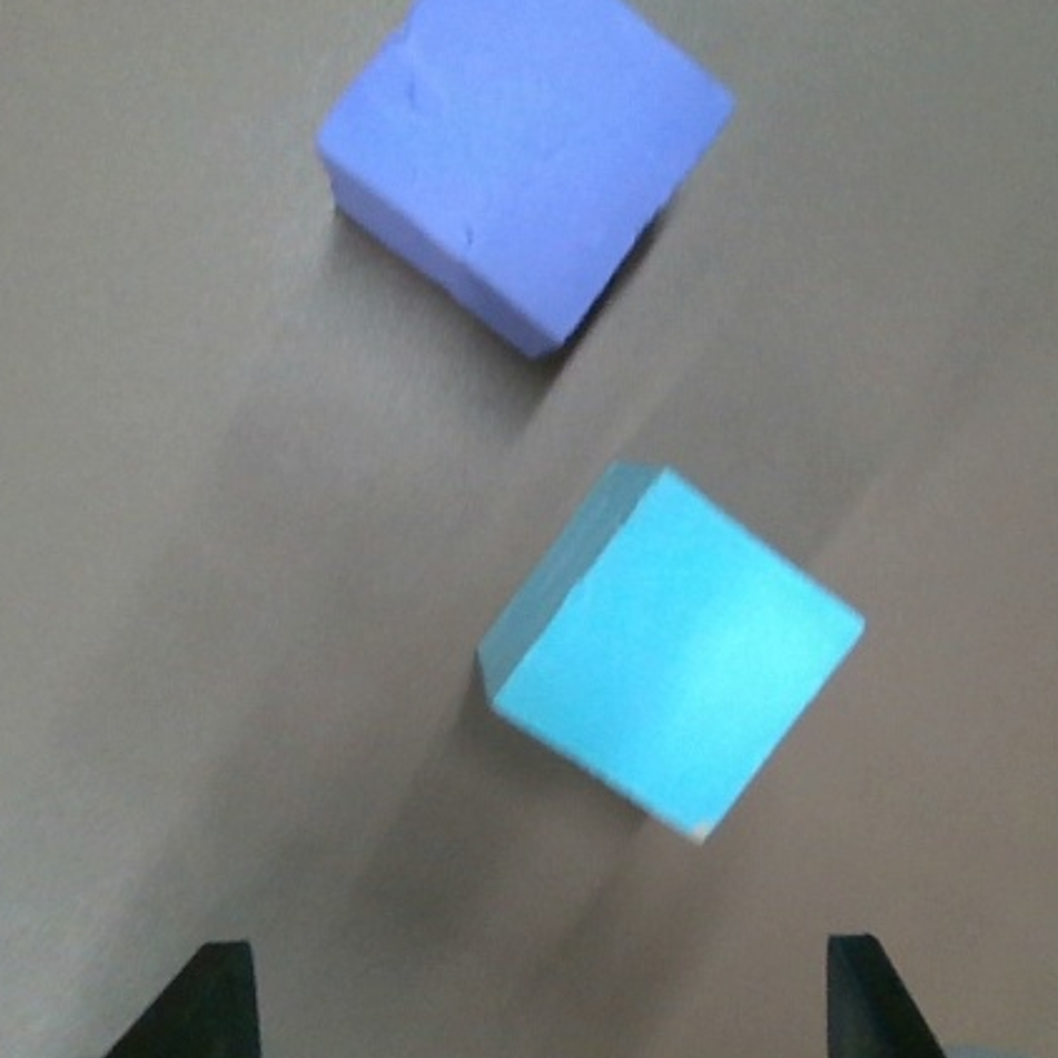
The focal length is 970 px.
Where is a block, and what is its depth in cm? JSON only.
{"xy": [522, 129], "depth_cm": 18.4}
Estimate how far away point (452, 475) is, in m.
0.249
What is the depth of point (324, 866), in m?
0.261
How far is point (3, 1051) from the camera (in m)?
0.254
